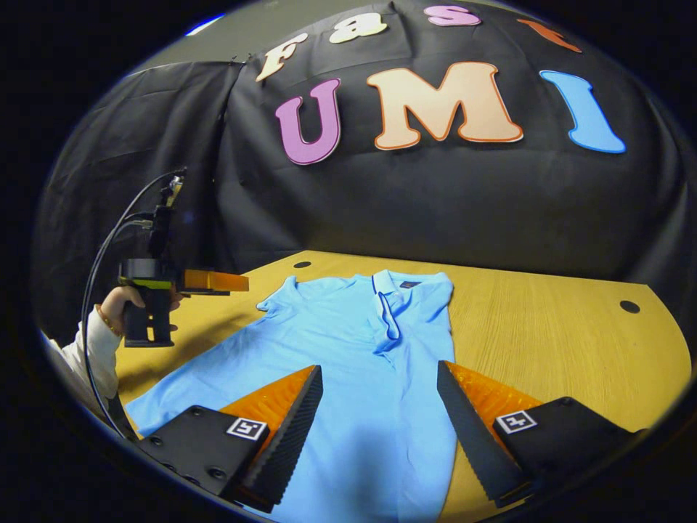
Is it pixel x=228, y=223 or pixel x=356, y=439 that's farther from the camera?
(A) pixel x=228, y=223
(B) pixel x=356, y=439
(A)
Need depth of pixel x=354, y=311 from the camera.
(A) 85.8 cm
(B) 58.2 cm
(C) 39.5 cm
(C)
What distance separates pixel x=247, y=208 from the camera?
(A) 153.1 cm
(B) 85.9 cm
(B)
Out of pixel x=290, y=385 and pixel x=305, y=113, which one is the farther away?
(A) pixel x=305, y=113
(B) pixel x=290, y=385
(A)
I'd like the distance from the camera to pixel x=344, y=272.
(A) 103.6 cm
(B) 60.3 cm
(B)
